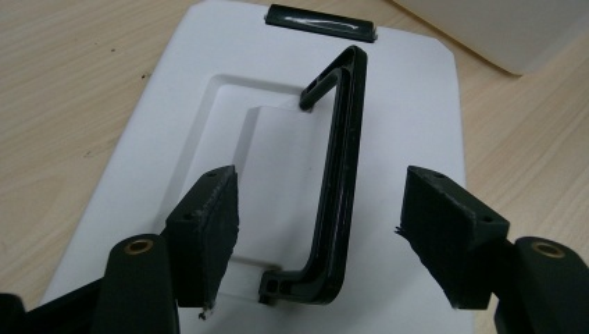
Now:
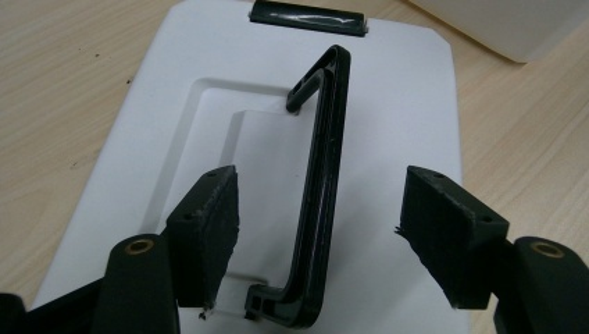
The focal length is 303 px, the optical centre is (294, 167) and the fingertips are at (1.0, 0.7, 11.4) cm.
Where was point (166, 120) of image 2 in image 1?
[183, 113]
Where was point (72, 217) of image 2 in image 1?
[89, 203]
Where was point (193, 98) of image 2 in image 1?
[210, 93]
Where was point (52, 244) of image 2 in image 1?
[64, 230]
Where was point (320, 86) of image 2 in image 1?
[337, 83]
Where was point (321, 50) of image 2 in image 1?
[336, 52]
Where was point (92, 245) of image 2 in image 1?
[108, 233]
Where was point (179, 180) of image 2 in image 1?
[195, 171]
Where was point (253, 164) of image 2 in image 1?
[268, 157]
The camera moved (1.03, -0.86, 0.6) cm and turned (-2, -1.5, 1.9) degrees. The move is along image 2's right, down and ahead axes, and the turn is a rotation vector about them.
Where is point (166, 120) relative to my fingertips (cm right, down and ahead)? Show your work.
In image 1: (183, 113)
Lens distortion: small
Without the rotation = (183, 113) rotated by (2, 1.5, -1.9) degrees = (189, 106)
Parallax in x = 189 - 166 = 23 px
Pixels from centre = 189 - 294 = -105 px
Depth = (focal length · move right - pixels from centre · move ahead) / parallax = (303 · 1.03 - (-105) · 0.6) / 23 = (312.09 - (-63)) / 23 = 375.09 / 23 = 16.3 cm
Right of the camera = (x - centre x) · depth / focal length = (166 - 294) · 16.3 / 303 = -6.9 cm
Down from the camera = (y - centre y) · depth / focal length = (120 - 167) · 16.3 / 303 = -2.5 cm
From the fingertips = (right, down, depth) - fingertips = (-6.9, -2.5, 16.3) - (1.0, 0.7, 11.4) = (-7.9, -3.2, 4.9) cm
Between the fingers? no
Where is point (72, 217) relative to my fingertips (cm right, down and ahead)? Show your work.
In image 1: (89, 203)
Lens distortion: small
Without the rotation = (89, 203) rotated by (2, 1.5, -1.9) degrees = (102, 198)
Parallax in x = 102 - 72 = 30 px
Pixels from centre = 102 - 294 = -192 px
Depth = (focal length · move right - pixels from centre · move ahead) / parallax = (303 · 1.03 - (-192) · 0.6) / 30 = (312.09 - (-115.2)) / 30 = 427.29 / 30 = 14.2 cm
Right of the camera = (x - centre x) · depth / focal length = (72 - 294) · 14.2 / 303 = -10.4 cm
Down from the camera = (y - centre y) · depth / focal length = (217 - 167) · 14.2 / 303 = 2.3 cm
From the fingertips = (right, down, depth) - fingertips = (-10.4, 2.3, 14.2) - (1.0, 0.7, 11.4) = (-11.4, 1.6, 2.8) cm
Between the fingers? no
